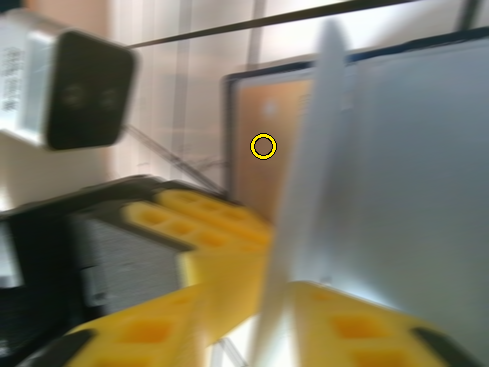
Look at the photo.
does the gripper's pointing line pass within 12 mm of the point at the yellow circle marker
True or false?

false

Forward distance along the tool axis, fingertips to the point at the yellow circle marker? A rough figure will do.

Estimated 74 mm.

